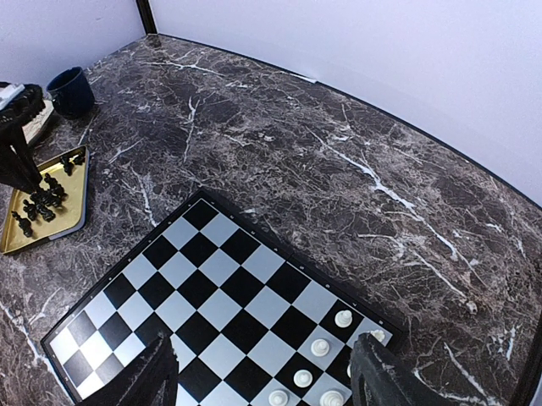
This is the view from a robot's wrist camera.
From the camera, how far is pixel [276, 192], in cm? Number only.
35.9

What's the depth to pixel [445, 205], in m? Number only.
0.326

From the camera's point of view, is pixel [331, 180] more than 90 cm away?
No

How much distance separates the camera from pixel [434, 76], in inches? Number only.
13.9

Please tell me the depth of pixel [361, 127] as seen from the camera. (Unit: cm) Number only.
41.9

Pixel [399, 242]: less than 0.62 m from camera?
Yes

